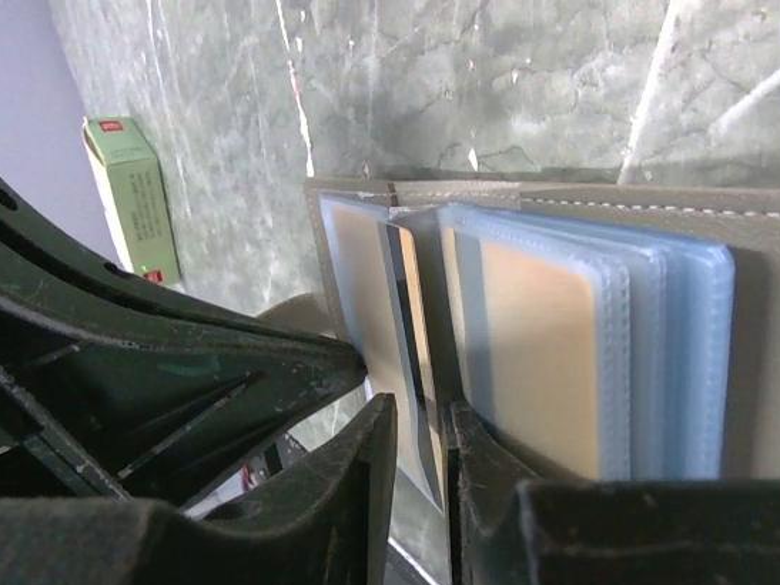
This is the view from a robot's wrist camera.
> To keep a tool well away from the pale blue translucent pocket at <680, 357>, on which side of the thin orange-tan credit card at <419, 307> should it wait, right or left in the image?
left
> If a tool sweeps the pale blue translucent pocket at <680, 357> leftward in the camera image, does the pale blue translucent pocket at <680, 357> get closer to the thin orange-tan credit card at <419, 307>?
yes
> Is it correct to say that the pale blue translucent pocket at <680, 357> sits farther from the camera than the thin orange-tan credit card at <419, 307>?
no
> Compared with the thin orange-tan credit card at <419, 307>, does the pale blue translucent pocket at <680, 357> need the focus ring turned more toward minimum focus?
yes
